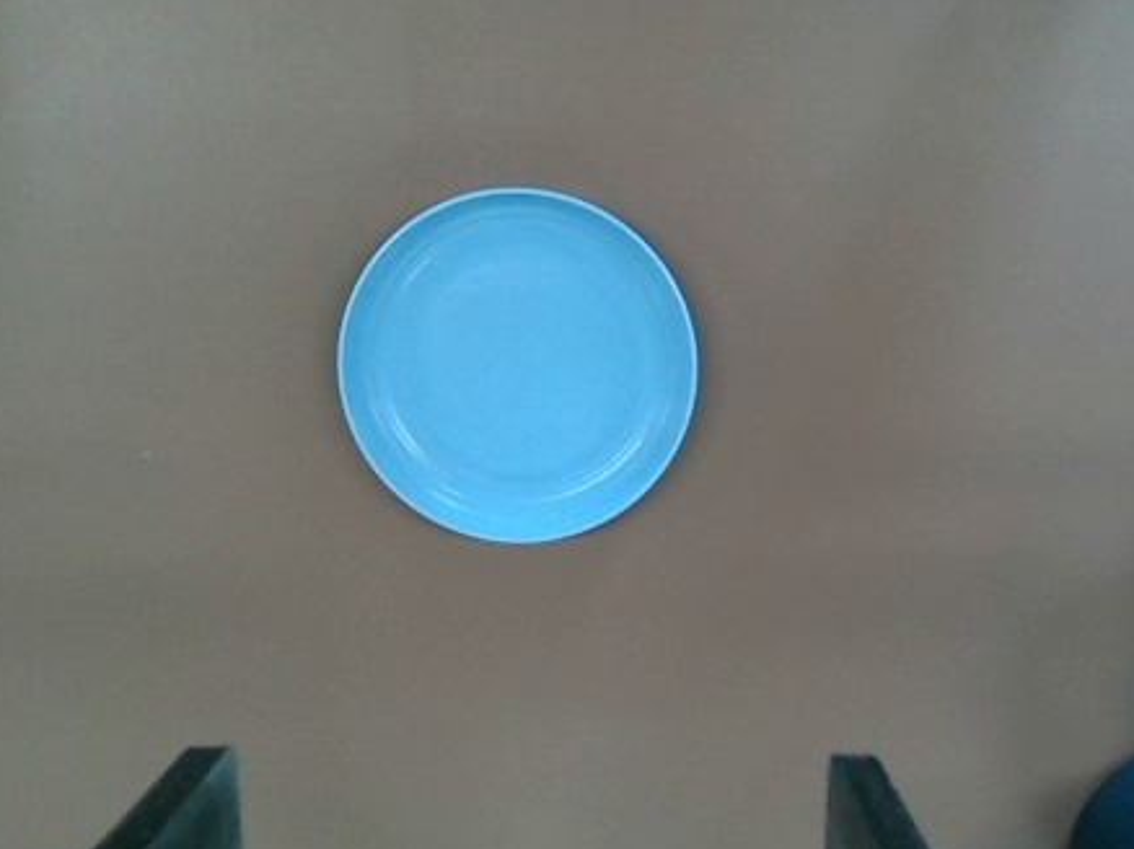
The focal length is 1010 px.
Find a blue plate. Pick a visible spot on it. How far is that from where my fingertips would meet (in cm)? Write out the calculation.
Where the fingertips would meet: pixel (543, 777), depth ≈ 16.4 cm
Blue plate: pixel (519, 332), depth ≈ 56.4 cm
Ahead = object depth - fingertip depth = 56.4 - 16.4 = 40.0 cm
Right of the fingertips ≈ -4.0 cm
Down from the fingertips ≈ -10.5 cm
Straight-line distance = √(ahead² + right² + down²) = √(40.0² + (-4.0)² + (-10.5)²) = 41.5 cm
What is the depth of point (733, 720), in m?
0.618
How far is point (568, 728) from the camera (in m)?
0.620
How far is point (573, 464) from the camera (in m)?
0.579
